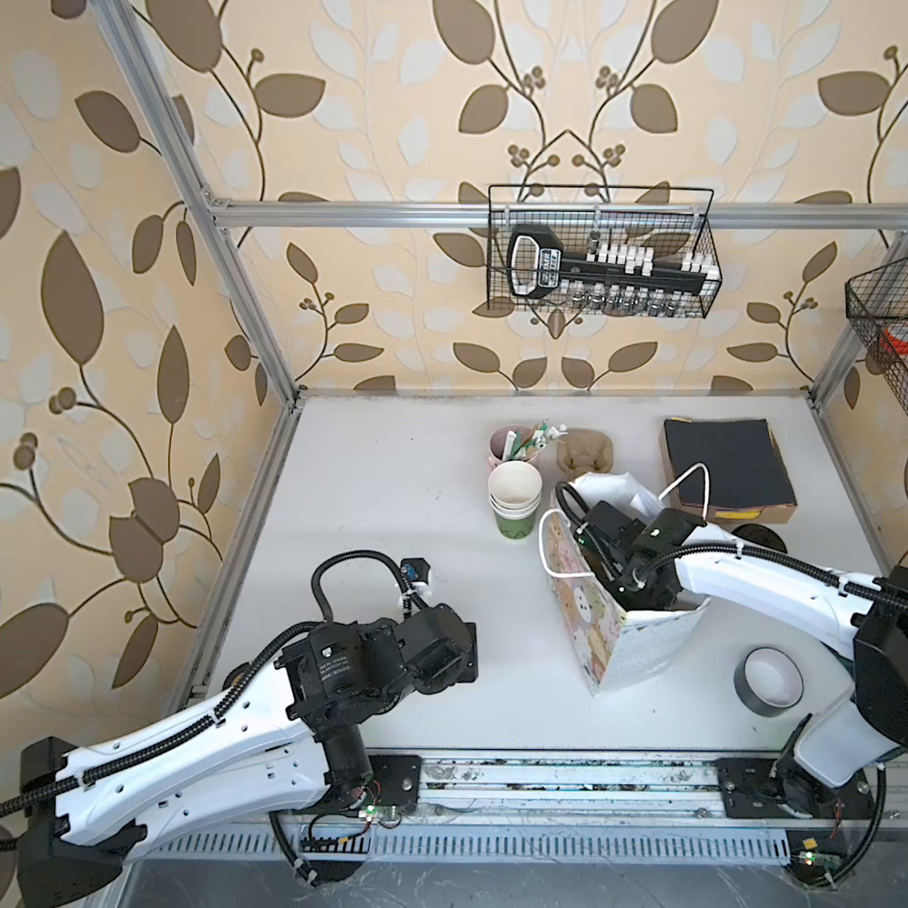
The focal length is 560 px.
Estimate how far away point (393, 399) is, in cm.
123.1
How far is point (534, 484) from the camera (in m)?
0.91
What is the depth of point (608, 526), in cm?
67.8
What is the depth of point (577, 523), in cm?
68.2
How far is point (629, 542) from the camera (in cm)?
66.6
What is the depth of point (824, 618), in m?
0.47
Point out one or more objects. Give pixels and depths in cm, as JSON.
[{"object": "pink cup of sachets", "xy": [507, 442], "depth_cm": 90.0}, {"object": "aluminium base rail", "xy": [696, 780], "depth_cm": 76.7}, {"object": "grey tape roll", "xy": [756, 707], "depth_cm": 82.6}, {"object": "stack of paper cups", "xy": [514, 490], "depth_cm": 96.7}]
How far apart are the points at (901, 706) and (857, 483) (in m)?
0.81
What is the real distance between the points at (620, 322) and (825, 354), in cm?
44.6
